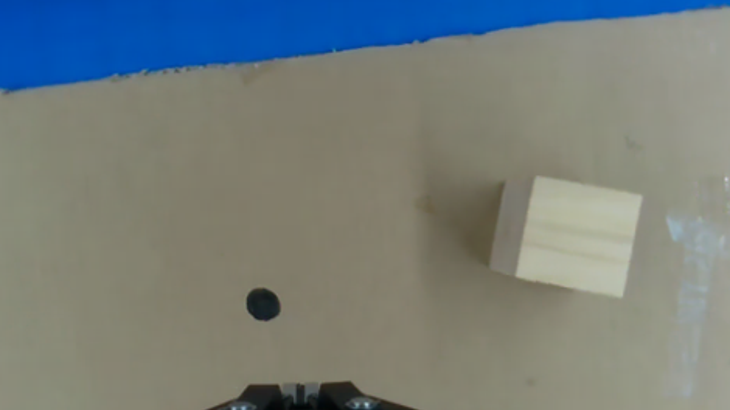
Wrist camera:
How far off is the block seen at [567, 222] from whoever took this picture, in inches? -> 15.4 in
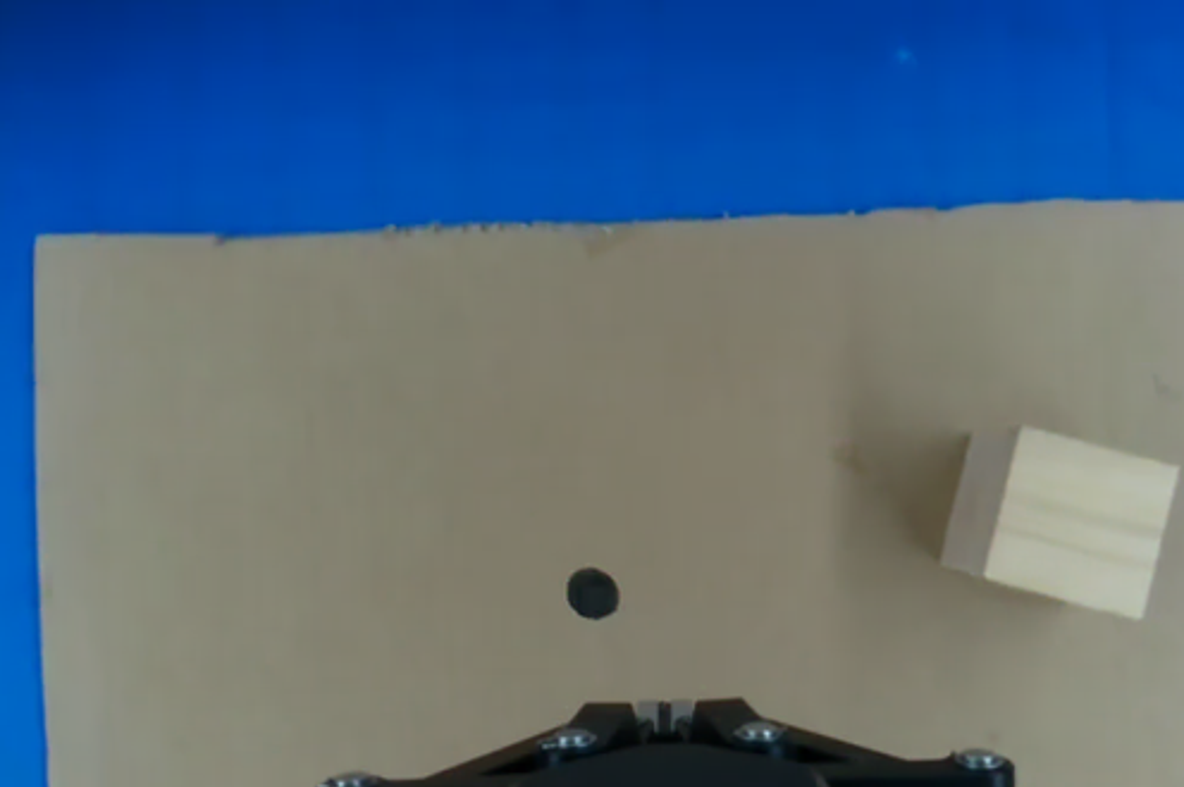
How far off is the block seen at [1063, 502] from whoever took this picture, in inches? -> 15.7 in
